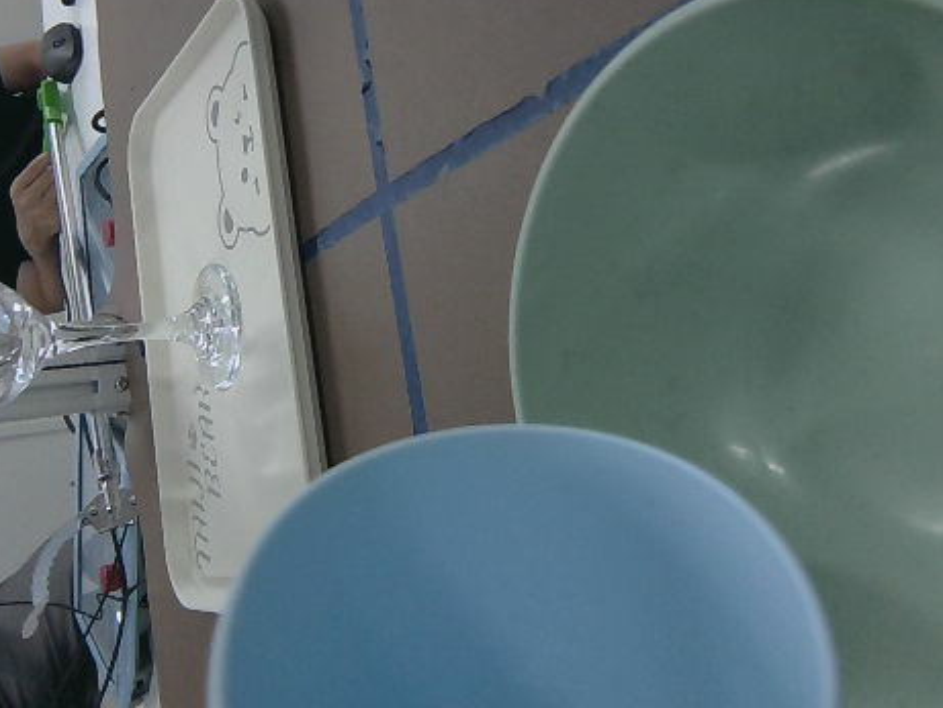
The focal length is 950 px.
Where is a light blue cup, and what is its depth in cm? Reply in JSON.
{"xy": [508, 565], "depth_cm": 18.2}
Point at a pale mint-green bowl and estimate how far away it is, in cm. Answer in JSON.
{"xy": [806, 256], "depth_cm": 20.8}
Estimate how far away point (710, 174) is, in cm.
20.9
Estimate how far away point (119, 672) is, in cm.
102.6
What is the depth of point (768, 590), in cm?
15.5
